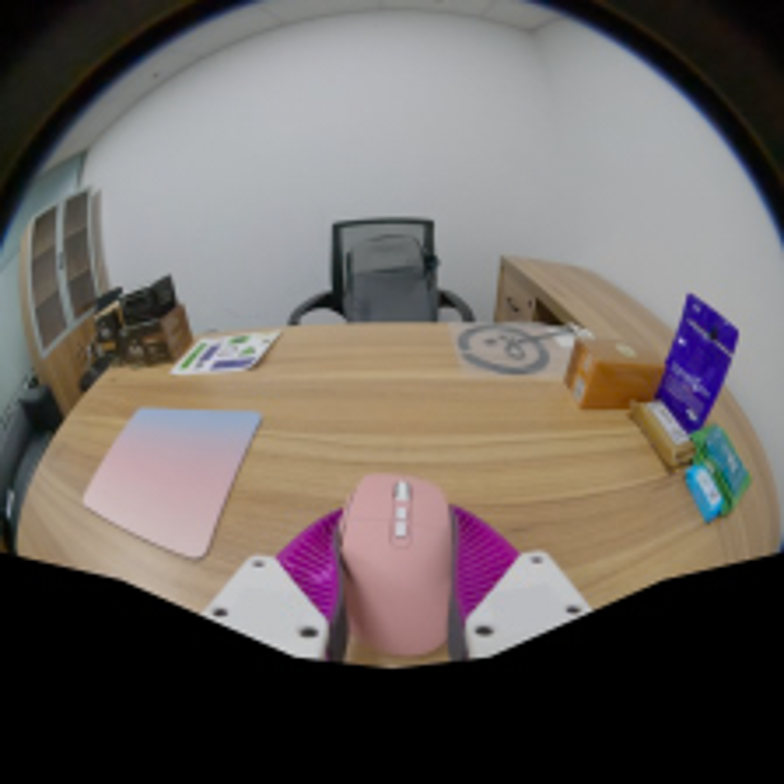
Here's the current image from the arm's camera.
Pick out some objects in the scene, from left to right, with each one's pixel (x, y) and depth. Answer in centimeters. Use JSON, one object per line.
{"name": "brown cardboard box", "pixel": [159, 341], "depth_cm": 47.3}
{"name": "pink blue mouse pad", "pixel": [169, 474], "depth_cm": 27.8}
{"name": "white printed paper", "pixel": [243, 351], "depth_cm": 51.3}
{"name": "black office chair", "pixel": [383, 267], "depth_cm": 105.7}
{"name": "gray backpack", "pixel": [390, 278], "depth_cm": 105.3}
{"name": "small brown box", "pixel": [603, 372], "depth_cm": 32.0}

